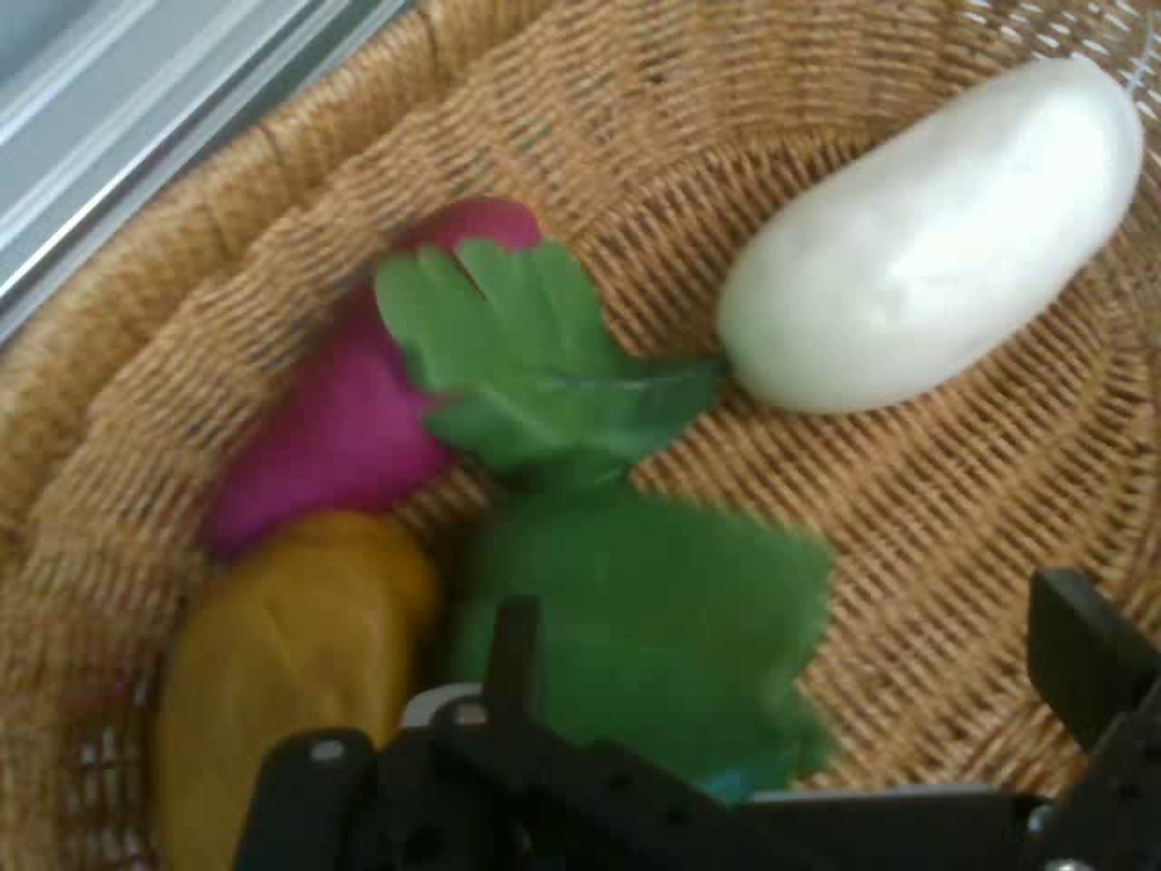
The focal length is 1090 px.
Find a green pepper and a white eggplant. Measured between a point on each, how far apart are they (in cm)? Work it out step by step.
Green pepper: pixel (653, 626), depth: about 20.6 cm
White eggplant: pixel (944, 245), depth: about 25.3 cm
Difference in the image plane: about 10.6 cm
Depth difference = 25.3 - 20.6 = 4.7 cm
Distance = sqrt(difference in the image plane^2 + depth difference^2) = sqrt(10.6^2 + 4.7^2) = 11.6 cm
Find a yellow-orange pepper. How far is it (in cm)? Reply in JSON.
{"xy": [300, 655], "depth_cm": 20.9}
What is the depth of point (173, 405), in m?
0.246
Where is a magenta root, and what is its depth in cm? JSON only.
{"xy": [347, 427], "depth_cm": 23.6}
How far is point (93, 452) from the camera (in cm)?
23.4
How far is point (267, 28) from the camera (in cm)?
33.7
